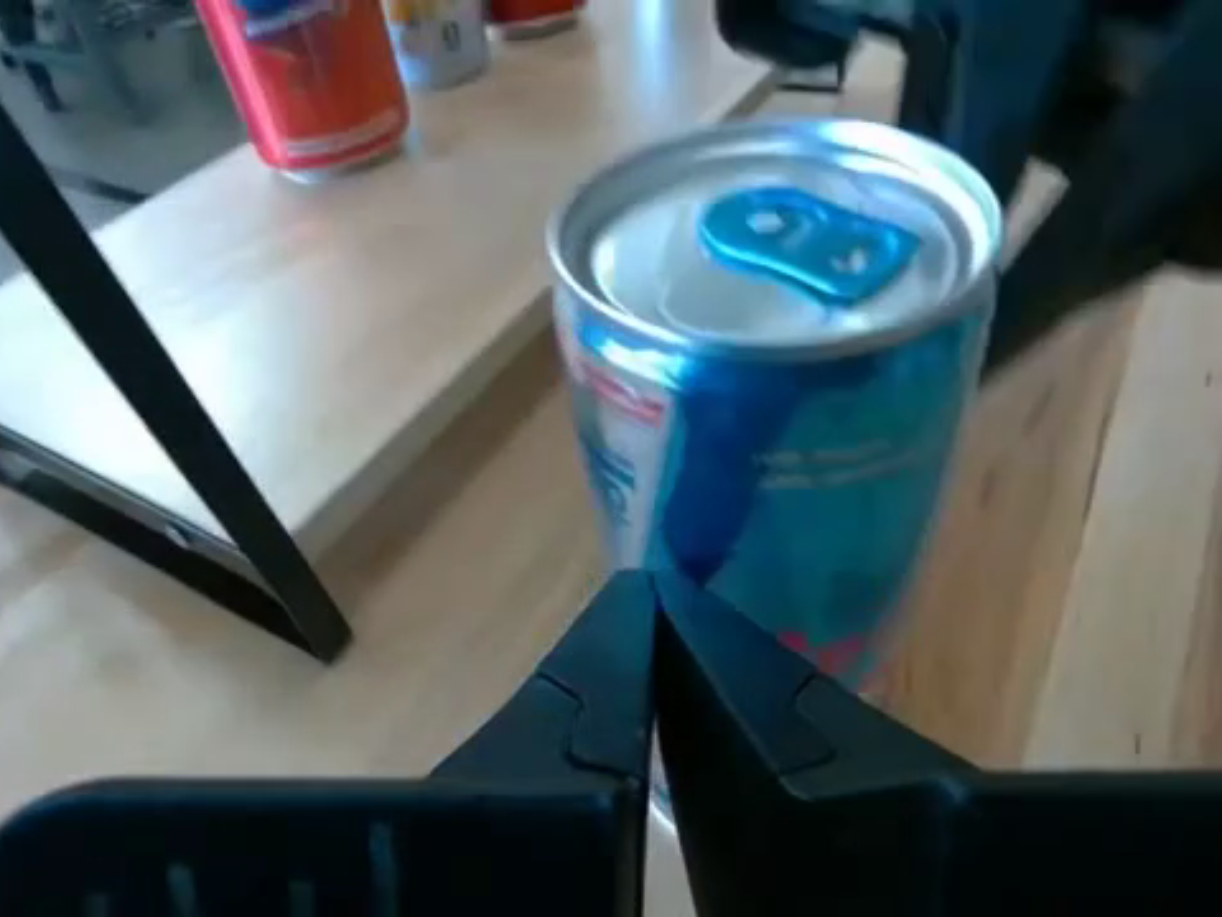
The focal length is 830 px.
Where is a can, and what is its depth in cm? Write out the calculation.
Position in the image: (304, 49)
Edge pixels: (233, 96), (390, 53)
Apparent span = sqrt((390 - 233)^2 + (96 - 53)^2) = 163 px
True span: about 6.3 cm
Depth = focal length * true span / apparent span = 830 * 6.3 / 163 = 32.1 cm
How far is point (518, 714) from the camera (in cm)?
6.7
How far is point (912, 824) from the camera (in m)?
0.04
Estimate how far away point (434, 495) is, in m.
0.26
